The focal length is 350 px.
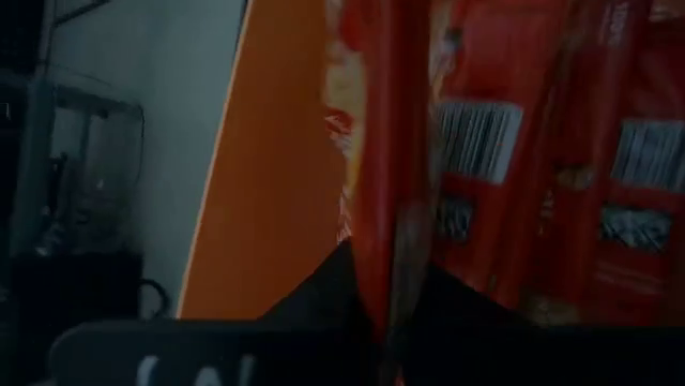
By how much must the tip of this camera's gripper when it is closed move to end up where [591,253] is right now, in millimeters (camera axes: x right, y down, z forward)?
(94, 5, 36)

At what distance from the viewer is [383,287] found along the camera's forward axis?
0.070 metres

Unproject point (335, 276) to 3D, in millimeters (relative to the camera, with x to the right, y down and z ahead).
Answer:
(-2, 18, 78)

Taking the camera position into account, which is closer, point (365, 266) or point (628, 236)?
point (365, 266)

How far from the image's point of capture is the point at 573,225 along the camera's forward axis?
147 millimetres

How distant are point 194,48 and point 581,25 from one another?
94.93 inches

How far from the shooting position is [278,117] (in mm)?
155

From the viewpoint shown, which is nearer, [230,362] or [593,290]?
[230,362]

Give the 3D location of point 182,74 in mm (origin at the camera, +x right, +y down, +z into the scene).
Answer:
(-1041, -779, 2200)

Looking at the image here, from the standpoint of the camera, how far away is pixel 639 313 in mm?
141

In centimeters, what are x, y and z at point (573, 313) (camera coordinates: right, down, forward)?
(9.7, 5.0, 14.6)

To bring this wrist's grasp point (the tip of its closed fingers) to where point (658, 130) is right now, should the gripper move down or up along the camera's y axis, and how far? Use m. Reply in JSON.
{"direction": "up", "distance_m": 0.046}

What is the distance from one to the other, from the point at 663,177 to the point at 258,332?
174 mm

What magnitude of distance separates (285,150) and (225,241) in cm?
4.8

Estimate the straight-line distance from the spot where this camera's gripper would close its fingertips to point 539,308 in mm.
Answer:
90

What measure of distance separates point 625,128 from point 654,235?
0.045 m

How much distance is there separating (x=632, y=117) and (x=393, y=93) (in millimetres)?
134

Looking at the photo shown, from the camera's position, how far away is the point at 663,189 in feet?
0.455

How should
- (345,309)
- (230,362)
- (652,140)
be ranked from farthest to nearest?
(652,140) → (345,309) → (230,362)

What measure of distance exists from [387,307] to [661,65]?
0.525 feet

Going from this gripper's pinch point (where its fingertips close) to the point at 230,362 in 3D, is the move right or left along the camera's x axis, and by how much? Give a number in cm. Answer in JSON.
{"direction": "left", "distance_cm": 2.2}

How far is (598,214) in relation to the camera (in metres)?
0.145

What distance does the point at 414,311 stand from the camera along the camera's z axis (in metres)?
0.074

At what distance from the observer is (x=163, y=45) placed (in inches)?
92.53

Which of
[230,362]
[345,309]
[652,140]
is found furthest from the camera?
[652,140]

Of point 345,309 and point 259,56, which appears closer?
point 345,309

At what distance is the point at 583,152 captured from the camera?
0.481ft
